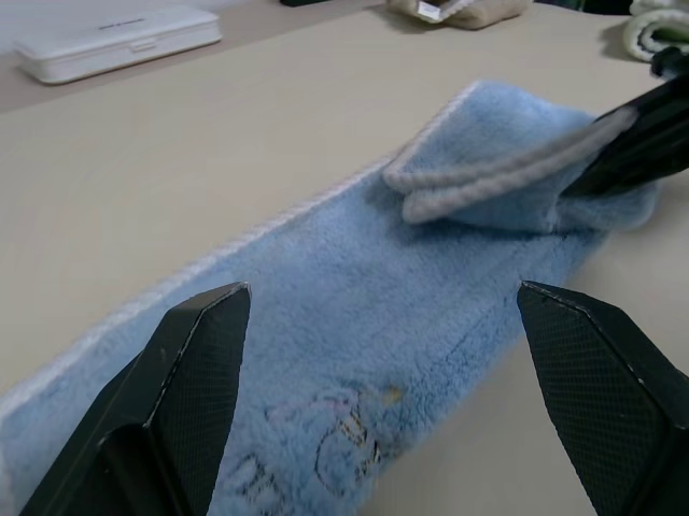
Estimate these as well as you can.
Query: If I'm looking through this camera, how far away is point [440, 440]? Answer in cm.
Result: 13.2 cm
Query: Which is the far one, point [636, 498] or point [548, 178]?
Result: point [548, 178]
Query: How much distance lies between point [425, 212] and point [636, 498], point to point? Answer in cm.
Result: 14.4 cm
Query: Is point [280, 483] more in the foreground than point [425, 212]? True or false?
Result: true
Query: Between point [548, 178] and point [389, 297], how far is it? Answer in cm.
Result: 8.5 cm
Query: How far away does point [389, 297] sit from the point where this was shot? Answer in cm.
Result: 17.3 cm
